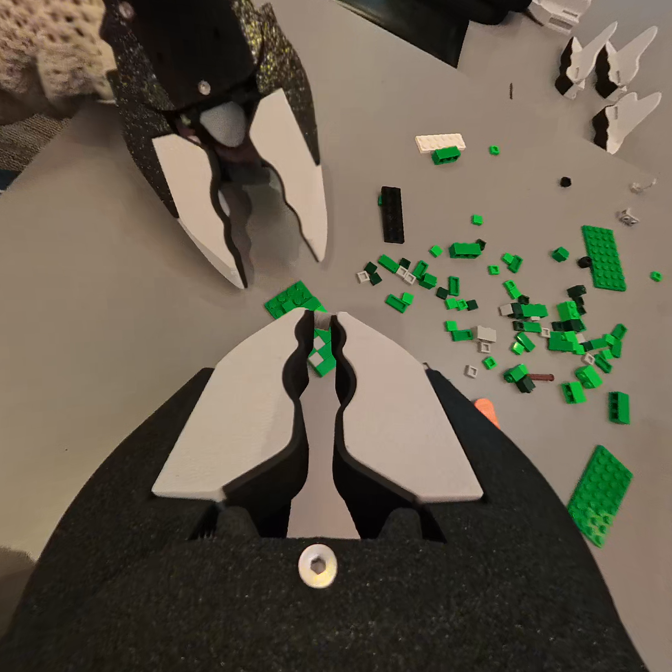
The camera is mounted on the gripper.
Operator: Which of these is closer to the viewer: the spot at pixel (528, 154) or the spot at pixel (327, 322)?
Robot: the spot at pixel (327, 322)
Operator: Estimate the distance that separates the spot at pixel (482, 534) and the spot at pixel (265, 123).
Robot: 0.20 m
Operator: I want to know how far the spot at pixel (472, 485) is from the camera.
Robot: 0.07 m
Operator: Depth estimate for the spot at pixel (482, 534), please.
Robot: 0.06 m
